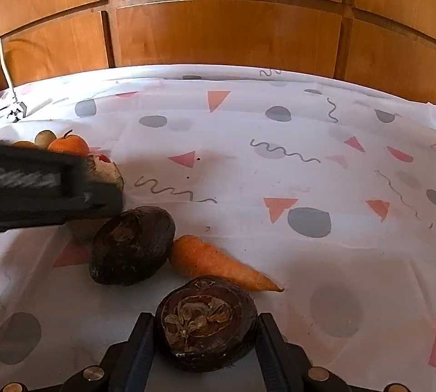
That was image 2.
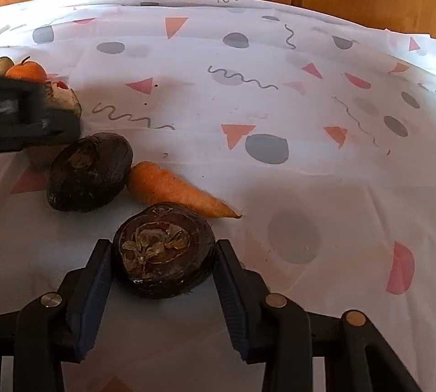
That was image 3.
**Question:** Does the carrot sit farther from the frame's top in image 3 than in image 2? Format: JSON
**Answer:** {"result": "no"}

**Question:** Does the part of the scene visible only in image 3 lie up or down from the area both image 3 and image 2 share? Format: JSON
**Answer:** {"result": "down"}

